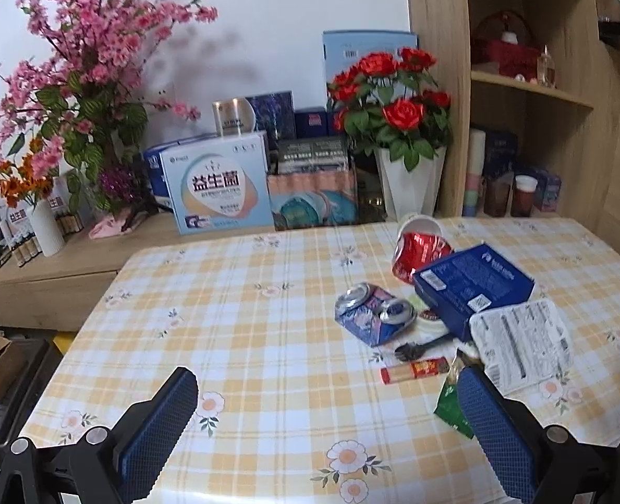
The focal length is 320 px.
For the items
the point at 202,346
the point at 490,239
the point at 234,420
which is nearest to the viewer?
the point at 234,420

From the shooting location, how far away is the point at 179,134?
979 millimetres

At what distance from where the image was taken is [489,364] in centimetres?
30.3

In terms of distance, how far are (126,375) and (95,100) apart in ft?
2.553

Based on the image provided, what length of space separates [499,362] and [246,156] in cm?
66.8

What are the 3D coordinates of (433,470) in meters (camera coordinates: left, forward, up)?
(-0.118, 0.242, -0.210)

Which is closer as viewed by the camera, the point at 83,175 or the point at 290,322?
the point at 290,322

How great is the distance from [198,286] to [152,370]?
198mm

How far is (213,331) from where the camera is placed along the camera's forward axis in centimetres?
45.3

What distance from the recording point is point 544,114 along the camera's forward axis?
29.85 inches

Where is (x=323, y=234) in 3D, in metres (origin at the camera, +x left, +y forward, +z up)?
(-0.029, 0.692, 0.039)

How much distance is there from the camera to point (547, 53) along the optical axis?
1.805ft

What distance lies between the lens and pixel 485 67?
1.834 ft

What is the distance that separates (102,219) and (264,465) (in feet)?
3.501

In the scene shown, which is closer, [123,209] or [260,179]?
[260,179]

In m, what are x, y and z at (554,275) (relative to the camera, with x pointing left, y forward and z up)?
(-0.470, 0.487, -0.036)

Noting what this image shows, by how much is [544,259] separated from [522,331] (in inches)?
12.05

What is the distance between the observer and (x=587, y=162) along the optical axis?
613 mm

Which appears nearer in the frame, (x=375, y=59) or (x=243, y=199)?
(x=375, y=59)

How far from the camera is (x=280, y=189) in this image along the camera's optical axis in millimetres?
708

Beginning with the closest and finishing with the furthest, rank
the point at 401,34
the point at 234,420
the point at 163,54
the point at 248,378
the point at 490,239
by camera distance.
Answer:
the point at 234,420
the point at 248,378
the point at 490,239
the point at 401,34
the point at 163,54

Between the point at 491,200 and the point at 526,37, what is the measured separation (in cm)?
59.9

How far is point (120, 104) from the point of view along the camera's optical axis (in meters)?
0.790
